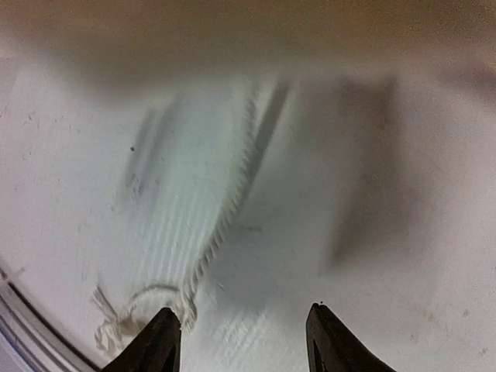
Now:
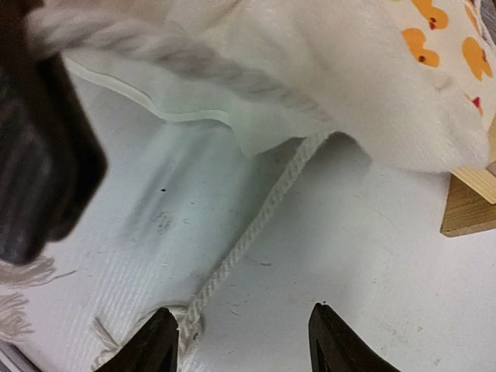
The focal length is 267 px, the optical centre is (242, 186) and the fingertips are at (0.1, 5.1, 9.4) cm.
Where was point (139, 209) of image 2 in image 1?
[113, 174]
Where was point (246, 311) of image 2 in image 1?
[235, 287]
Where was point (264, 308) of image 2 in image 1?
[256, 285]
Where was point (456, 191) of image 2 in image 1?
out of view
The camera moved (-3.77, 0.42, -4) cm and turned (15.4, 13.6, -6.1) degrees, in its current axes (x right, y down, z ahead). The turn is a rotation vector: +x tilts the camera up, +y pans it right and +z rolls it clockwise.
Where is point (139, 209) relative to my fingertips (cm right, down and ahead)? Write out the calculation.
In image 1: (113, 174)
Lens distortion: significant, but it mostly cancels in the depth
Without the rotation = (113, 174) rotated by (-15.4, -13.6, 6.1) degrees = (17, 231)
Parallax in x = 17 - 139 = -122 px
Pixels from centre = 17 - 242 = -225 px
Depth = (focal length × move right - pixels from centre × move ahead) / parallax = (267 × (-3.77) - (-225) × (-4)) / (-122) = (-1006.59 - 900) / (-122) = -1906.59 / (-122) = 15.6 cm
Right of the camera ≈ -6.4 cm
Down from the camera ≈ 1.4 cm
From the fingertips = (right, down, depth) - fingertips = (-6.4, 1.4, 15.6) - (0.1, 5.1, 9.4) = (-6.5, -3.7, 6.2) cm
If I closed now, would that point be between the fingertips? no
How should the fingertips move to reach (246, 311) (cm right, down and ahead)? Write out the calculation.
In image 1: (235, 287)
Lens distortion: significant, but it mostly cancels in the depth
Without the rotation = (235, 287) rotated by (-15.4, -13.6, 6.1) degrees = (146, 383)
Parallax in x = 146 - 246 = -100 px
Pixels from centre = 146 - 242 = -96 px
Depth = (focal length × move right - pixels from centre × move ahead) / parallax = (267 × (-3.77) - (-96) × (-4)) / (-100) = (-1006.59 - 384) / (-100) = -1390.59 / (-100) = 13.9 cm
Right of the camera ≈ 0.2 cm
Down from the camera ≈ 7.0 cm
From the fingertips = (right, down, depth) - fingertips = (0.2, 7.0, 13.9) - (0.1, 5.1, 9.4) = (0.1, 1.9, 4.5) cm
If I closed now, would that point be between the fingertips? no
